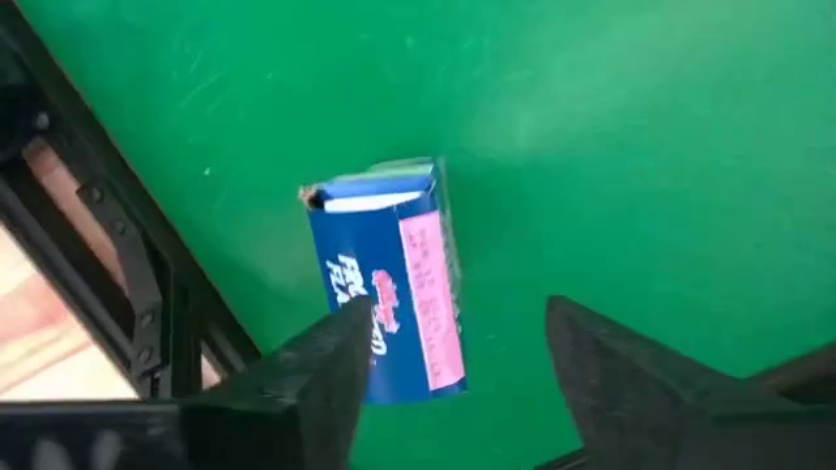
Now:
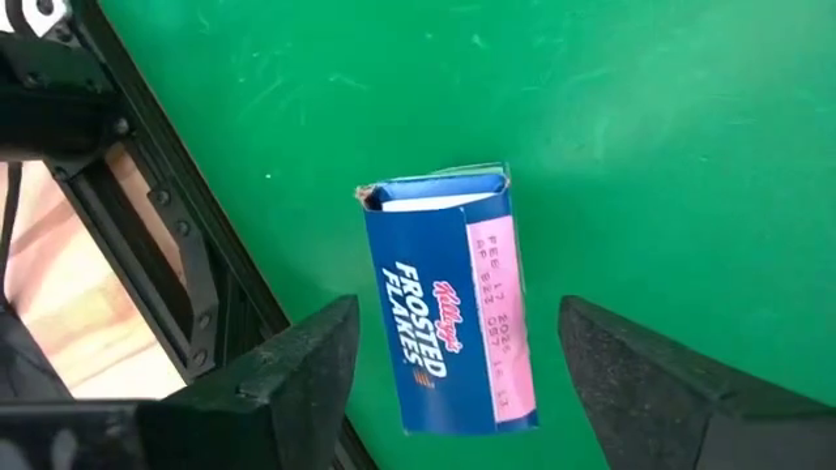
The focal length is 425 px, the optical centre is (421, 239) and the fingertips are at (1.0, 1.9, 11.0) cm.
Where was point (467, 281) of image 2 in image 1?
[401, 270]
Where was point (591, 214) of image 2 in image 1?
[519, 196]
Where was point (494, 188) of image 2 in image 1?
[423, 187]
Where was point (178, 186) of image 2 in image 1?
[110, 183]
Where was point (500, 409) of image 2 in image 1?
[434, 378]
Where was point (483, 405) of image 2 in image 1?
[419, 376]
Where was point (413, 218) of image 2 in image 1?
[353, 217]
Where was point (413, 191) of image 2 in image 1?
[351, 191]
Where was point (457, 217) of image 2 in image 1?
[391, 215]
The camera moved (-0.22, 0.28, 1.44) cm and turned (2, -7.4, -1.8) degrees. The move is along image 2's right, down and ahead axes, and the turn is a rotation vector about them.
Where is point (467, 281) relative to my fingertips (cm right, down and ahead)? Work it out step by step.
Same point in image 1: (401, 270)
Lens distortion: small
With the camera's turn undone = (401, 270) rotated by (-2, 7.4, 1.8) degrees = (455, 285)
Parallax in x = 455 - 467 = -12 px
Pixels from centre = 455 - 421 = 34 px
Depth = (focal length * move right - pixels from centre * move ahead) / parallax = (425 * (-0.22) - 34 * 1.44) / (-12) = (-93.5 - 48.96) / (-12) = -142.46 / (-12) = 11.9 cm
Right of the camera = (x - centre x) * depth / focal length = (467 - 421) * 11.9 / 425 = 1.3 cm
Down from the camera = (y - centre y) * depth / focal length = (281 - 239) * 11.9 / 425 = 1.2 cm
From the fingertips = (right, down, depth) - fingertips = (1.3, 1.2, 11.9) - (1.0, 1.9, 11.0) = (0.3, -0.7, 0.9) cm
Between the fingers? maybe
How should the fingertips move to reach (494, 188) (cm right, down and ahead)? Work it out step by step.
Same point in image 1: (423, 187)
Lens distortion: small, but the point shifts too little to triangulate reliably
Depth by eye ~ 10.8 cm
Right of the camera = (x - centre x) * depth / focal length = (494 - 421) * 10.8 / 425 = 1.9 cm
Down from the camera = (y - centre y) * depth / focal length = (188 - 239) * 10.8 / 425 = -1.3 cm
From the fingertips = (right, down, depth) - fingertips = (1.9, -1.3, 10.8) - (1.0, 1.9, 11.0) = (0.9, -3.2, -0.2) cm
Between the fingers? no
